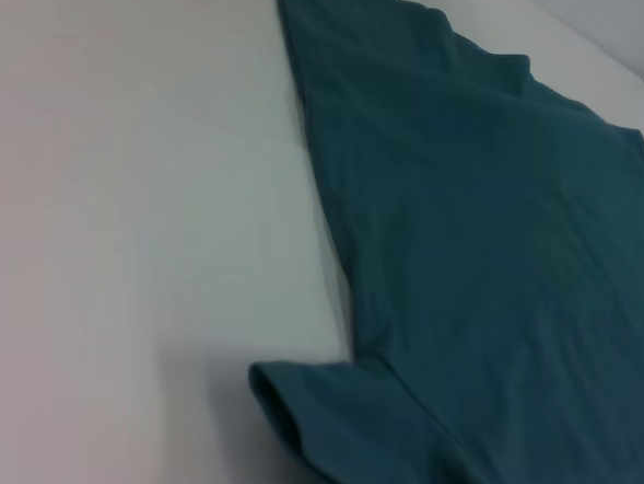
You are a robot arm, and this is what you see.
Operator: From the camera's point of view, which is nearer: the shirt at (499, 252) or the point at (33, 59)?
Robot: point at (33, 59)
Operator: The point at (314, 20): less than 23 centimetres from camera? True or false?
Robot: False
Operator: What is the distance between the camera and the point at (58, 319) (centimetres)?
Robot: 21.6
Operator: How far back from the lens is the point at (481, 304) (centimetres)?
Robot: 36.3
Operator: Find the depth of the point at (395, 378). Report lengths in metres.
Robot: 0.285
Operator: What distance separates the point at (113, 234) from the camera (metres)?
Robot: 0.251
